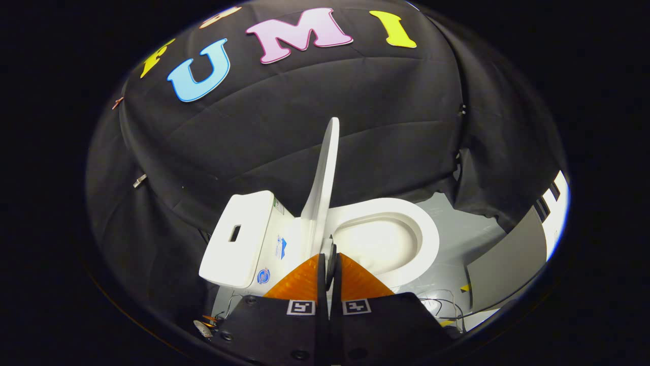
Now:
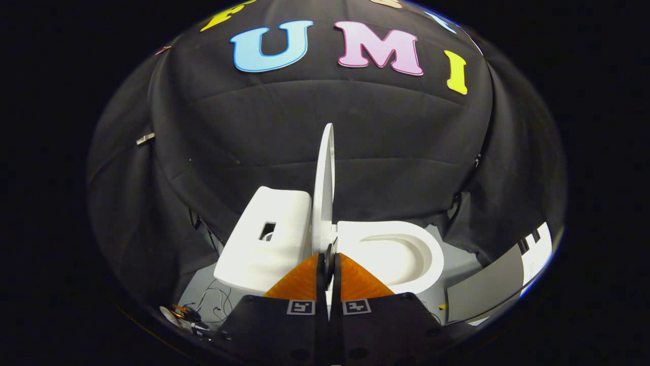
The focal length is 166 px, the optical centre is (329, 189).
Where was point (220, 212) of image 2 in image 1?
hidden
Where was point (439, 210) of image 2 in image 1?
[441, 175]
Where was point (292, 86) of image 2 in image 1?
[231, 99]
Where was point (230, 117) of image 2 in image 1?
[196, 142]
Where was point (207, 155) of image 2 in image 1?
[193, 179]
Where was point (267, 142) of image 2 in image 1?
[233, 153]
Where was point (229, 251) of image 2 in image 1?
[209, 256]
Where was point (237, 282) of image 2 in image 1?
[215, 280]
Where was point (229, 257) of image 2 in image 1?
[210, 261]
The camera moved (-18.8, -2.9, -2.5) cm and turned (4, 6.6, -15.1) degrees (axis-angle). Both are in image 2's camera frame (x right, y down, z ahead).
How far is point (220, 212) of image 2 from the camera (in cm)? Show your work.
In image 1: hidden, so can't triangulate
Depth by eye ≈ 82.9 cm
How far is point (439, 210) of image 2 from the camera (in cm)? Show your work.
In image 1: (441, 175)
Lens distortion: too large to triangulate
Depth by eye ≈ 104.5 cm
